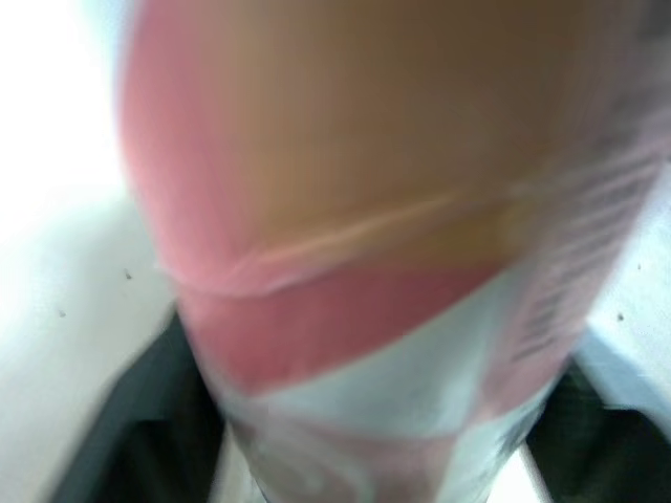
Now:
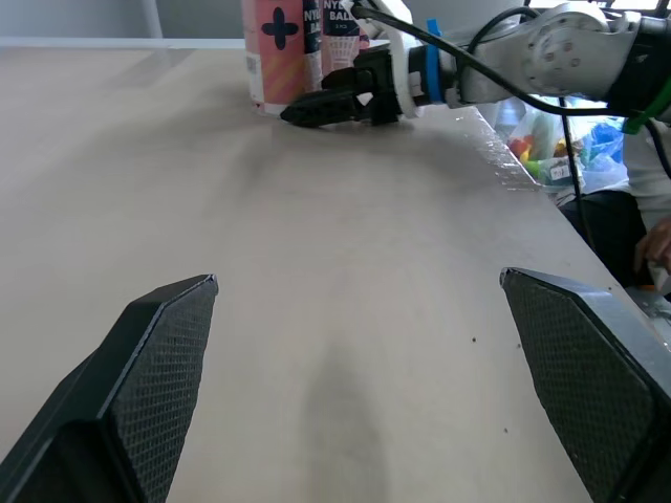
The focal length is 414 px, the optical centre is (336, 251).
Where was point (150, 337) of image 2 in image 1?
on the gripper
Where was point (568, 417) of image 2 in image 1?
on the gripper
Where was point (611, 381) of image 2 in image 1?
on the gripper
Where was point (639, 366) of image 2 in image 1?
on the gripper
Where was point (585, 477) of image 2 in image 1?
on the gripper
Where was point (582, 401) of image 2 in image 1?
on the gripper
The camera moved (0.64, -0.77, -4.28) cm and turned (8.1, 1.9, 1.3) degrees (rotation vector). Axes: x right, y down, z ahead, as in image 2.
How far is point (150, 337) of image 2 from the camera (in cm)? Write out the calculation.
Match in image 1: it moves with the camera, so can't triangulate
Estimated depth ≈ 6.7 cm
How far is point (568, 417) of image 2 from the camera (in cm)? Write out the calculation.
Match in image 1: it moves with the camera, so can't triangulate
Estimated depth ≈ 7.5 cm
